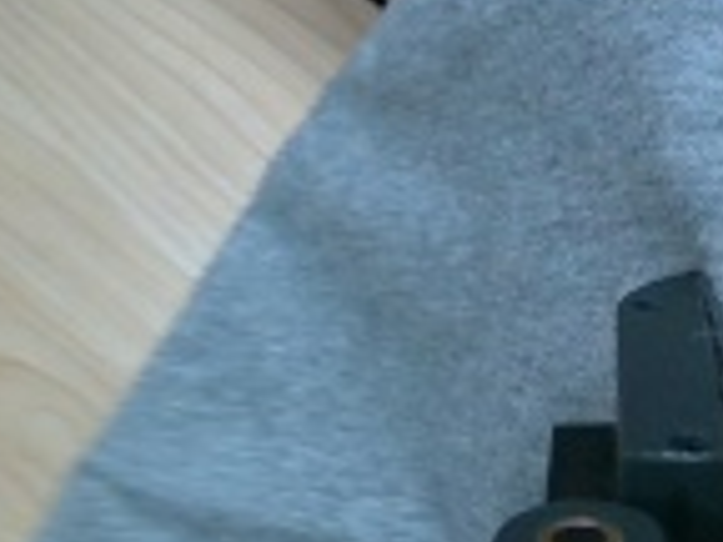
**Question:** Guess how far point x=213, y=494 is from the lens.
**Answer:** 0.232 metres

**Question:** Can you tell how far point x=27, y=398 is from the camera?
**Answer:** 0.272 metres

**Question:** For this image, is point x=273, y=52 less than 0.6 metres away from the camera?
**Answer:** yep

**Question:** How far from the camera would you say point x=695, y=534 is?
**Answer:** 0.075 metres

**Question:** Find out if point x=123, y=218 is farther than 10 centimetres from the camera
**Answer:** yep

